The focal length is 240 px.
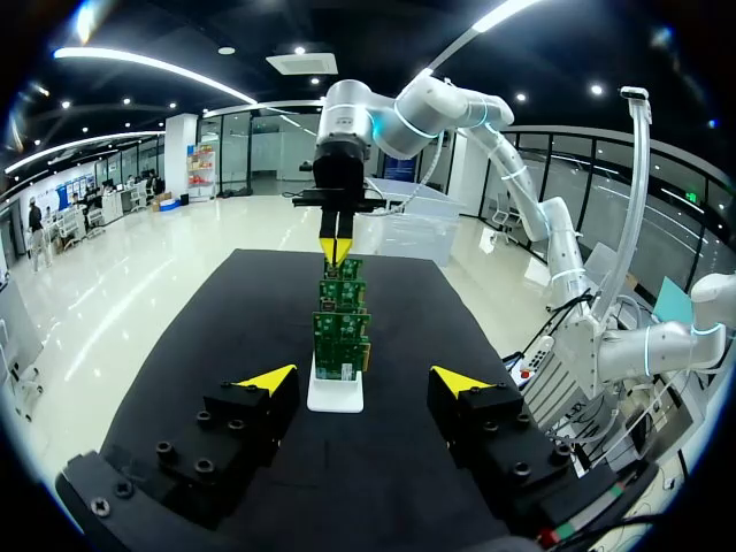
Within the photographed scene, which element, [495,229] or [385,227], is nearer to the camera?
[385,227]

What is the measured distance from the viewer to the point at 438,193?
9.135 ft

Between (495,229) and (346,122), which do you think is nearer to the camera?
(346,122)

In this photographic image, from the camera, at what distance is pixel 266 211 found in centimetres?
398.1

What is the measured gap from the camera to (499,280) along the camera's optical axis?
2625 millimetres

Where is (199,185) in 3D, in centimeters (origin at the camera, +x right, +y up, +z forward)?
(-420.6, 232.1, 453.8)

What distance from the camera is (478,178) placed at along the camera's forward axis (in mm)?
4846

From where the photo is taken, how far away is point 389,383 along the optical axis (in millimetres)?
361

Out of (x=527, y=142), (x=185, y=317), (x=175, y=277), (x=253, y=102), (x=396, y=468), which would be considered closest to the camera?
(x=396, y=468)

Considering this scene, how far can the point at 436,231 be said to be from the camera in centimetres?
245.1

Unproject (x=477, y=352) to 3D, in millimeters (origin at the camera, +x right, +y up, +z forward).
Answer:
(216, -146, 440)

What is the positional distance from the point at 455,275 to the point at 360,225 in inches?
53.15

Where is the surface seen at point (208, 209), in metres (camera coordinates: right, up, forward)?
(-3.314, 1.438, 4.012)

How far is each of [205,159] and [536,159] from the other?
7305mm

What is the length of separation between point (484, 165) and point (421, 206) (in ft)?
12.30

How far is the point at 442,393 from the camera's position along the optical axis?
10.1 centimetres

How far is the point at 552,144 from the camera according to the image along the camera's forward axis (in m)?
3.00

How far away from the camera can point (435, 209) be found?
7.707 ft

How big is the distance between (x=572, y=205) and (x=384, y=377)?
14.607ft

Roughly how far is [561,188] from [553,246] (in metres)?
3.98

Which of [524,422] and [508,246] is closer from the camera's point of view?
[524,422]

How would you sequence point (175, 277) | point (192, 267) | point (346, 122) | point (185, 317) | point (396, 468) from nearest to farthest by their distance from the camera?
point (396, 468)
point (346, 122)
point (185, 317)
point (175, 277)
point (192, 267)

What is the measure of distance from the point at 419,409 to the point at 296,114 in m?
6.04
